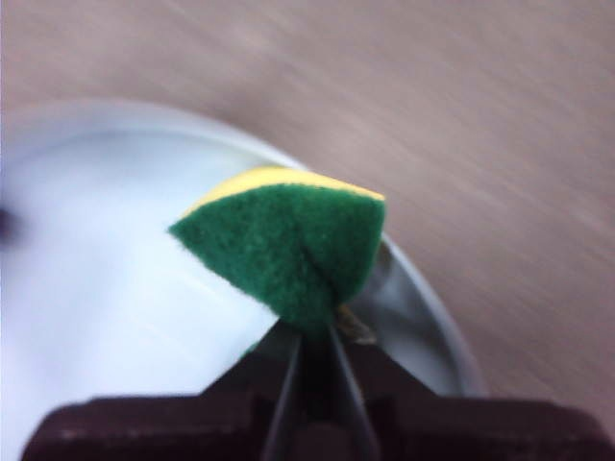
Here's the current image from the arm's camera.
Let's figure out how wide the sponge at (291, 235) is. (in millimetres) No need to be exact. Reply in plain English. Maybe 44 mm.
